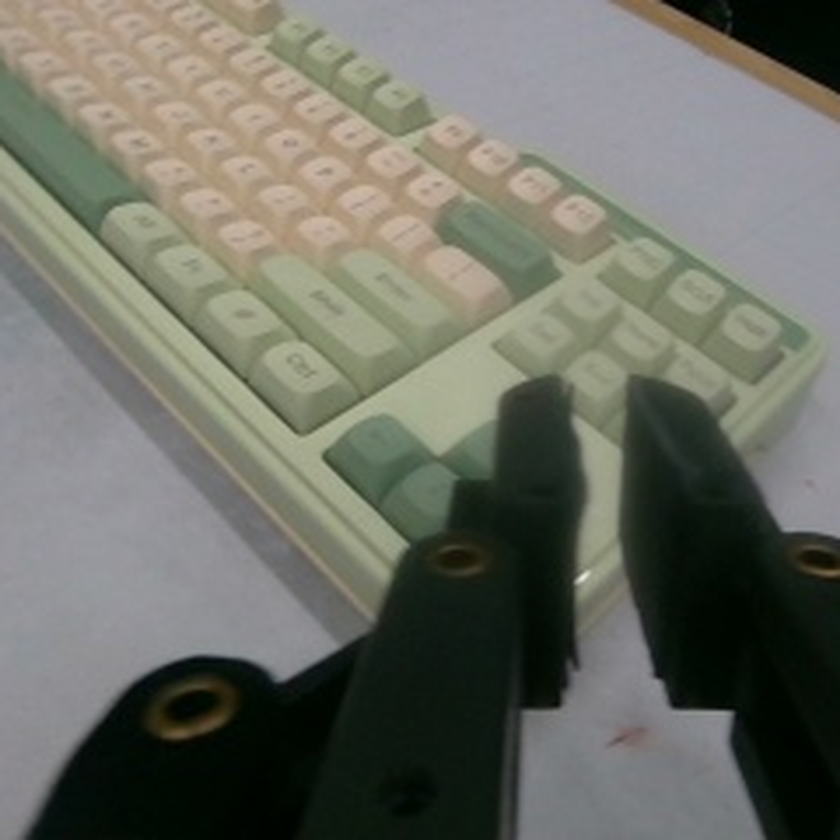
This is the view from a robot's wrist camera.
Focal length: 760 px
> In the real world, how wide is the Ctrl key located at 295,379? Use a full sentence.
The real-world width of the Ctrl key located at 295,379 is close to 0.022 m.
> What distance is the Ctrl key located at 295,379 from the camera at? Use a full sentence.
By my estimate, the Ctrl key located at 295,379 is 0.181 m from the camera.
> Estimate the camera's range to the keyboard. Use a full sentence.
In this image, the depth of the keyboard is roughly 0.211 m.
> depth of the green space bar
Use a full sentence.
From the viewpoint of this photo, the green space bar is 0.228 m away.
